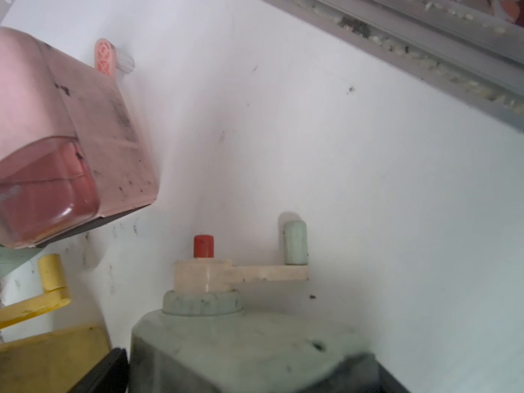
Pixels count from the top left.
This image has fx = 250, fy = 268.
Euclidean distance, fingertips → the pink sharpener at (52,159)?
Options: 22 centimeters | 46 centimeters | 11 centimeters | 5 centimeters

11 centimeters

